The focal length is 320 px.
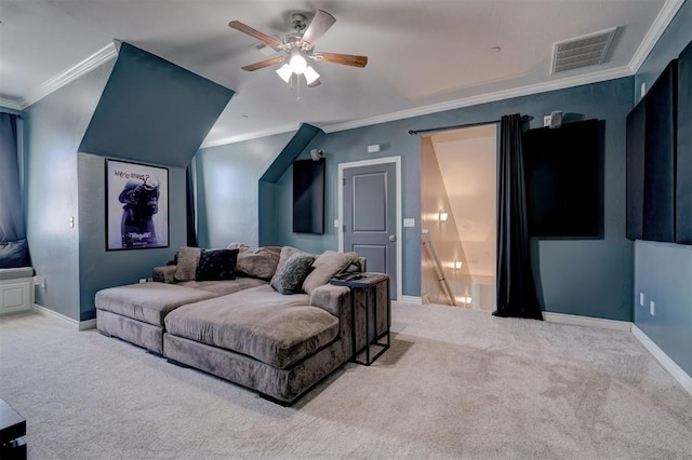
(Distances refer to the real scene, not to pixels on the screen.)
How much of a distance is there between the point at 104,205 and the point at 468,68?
431 cm

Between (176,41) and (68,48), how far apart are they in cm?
108

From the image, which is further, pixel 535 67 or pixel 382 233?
pixel 382 233

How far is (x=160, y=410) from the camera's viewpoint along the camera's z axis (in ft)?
6.46

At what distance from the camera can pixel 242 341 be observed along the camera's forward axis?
2141mm

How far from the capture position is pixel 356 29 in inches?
104

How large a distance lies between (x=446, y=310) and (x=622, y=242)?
2.06 m

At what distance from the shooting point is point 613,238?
3.44 metres

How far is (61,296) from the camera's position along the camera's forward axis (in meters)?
3.74

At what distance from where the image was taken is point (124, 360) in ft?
8.91

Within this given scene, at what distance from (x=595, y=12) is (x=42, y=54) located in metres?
4.90

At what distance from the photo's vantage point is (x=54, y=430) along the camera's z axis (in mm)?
1795

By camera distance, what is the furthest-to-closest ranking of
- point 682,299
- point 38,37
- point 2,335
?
point 2,335 > point 38,37 > point 682,299

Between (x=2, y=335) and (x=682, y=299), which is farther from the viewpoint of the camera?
(x=2, y=335)

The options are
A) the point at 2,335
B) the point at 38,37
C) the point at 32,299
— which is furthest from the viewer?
the point at 32,299

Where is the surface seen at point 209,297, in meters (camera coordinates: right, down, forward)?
(-1.31, 0.65, 3.04)

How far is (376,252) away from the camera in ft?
16.2

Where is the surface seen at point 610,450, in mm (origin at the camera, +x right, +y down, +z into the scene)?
(1335, 1117, 1607)

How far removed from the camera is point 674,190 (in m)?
2.16

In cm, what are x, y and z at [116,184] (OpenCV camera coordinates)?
(-270, -54, 374)

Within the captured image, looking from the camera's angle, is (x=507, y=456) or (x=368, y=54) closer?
(x=507, y=456)

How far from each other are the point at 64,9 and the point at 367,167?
364cm

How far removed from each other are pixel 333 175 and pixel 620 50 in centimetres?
372
